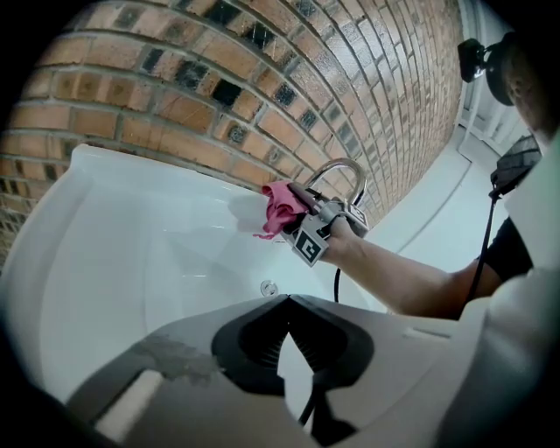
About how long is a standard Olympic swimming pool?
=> 50 metres
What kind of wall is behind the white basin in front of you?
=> A brick wall
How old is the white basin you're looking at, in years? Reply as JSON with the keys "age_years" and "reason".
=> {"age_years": null, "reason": "The basin's age can't be told from a photo."}
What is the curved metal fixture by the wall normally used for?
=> Supplying running water
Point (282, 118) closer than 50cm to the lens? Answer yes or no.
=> yes
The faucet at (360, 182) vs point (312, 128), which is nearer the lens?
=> the faucet at (360, 182)
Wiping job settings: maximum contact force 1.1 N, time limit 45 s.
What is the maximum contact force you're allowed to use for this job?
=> The maximum contact force is 1.1 N.
